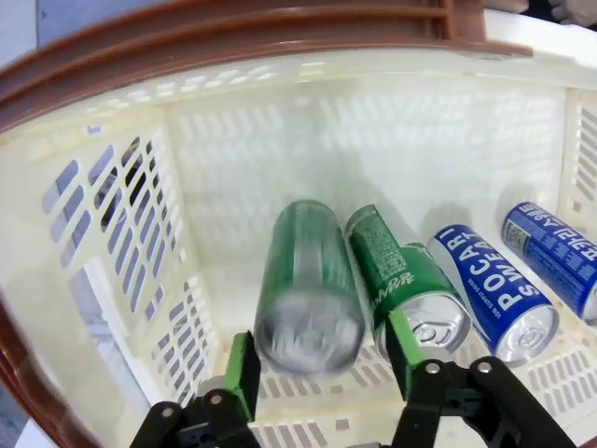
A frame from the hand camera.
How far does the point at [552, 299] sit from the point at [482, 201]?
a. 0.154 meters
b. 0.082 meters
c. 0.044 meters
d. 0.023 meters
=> a
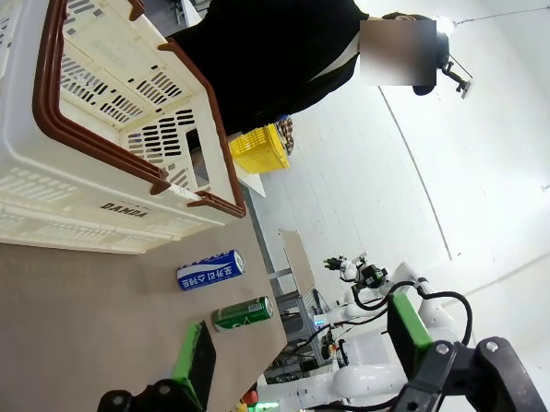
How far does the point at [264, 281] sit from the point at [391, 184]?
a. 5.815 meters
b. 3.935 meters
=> b
